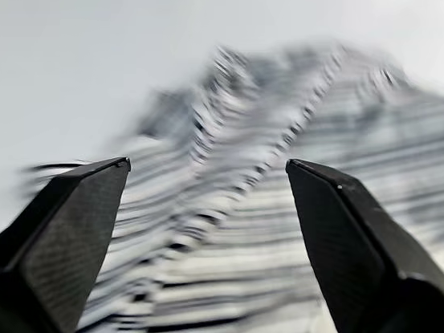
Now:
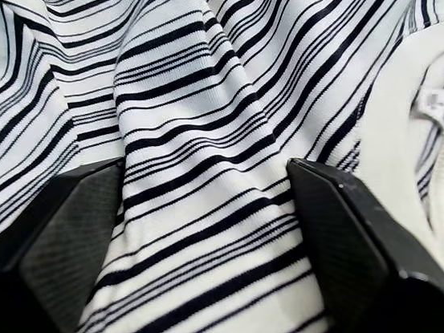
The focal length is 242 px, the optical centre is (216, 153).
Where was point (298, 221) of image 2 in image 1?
on the gripper
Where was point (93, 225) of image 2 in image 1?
on the gripper
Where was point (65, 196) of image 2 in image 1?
on the gripper
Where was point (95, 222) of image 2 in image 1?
on the gripper
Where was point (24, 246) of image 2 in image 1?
on the gripper
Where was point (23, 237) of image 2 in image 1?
on the gripper
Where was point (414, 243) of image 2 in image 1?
on the gripper
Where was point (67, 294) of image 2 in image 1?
on the gripper
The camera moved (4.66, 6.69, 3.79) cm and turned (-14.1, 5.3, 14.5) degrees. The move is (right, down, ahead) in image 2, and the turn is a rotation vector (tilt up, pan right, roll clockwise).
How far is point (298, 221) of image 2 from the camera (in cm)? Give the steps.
Same point in image 1: it moves with the camera, so can't triangulate
Depth: about 8.1 cm
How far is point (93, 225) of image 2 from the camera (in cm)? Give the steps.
Same point in image 1: it moves with the camera, so can't triangulate
Depth: about 7.1 cm
